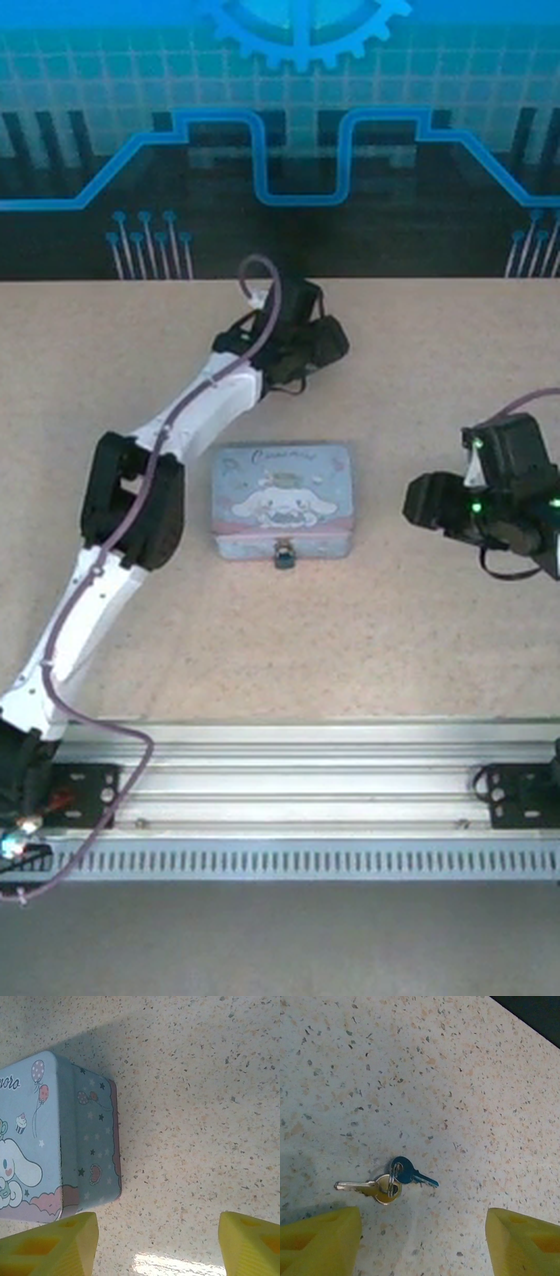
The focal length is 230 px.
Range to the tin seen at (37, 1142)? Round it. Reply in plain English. The camera depth at the tin seen at (37, 1142) is 18 centimetres.
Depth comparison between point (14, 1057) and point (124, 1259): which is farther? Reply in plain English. Depth comparison of point (14, 1057) and point (124, 1259): the farther is point (14, 1057).
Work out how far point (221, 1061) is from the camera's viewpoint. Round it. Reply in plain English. The depth of point (221, 1061) is 18 centimetres.
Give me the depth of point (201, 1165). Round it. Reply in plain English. From where the picture was taken, point (201, 1165) is about 18 centimetres away.
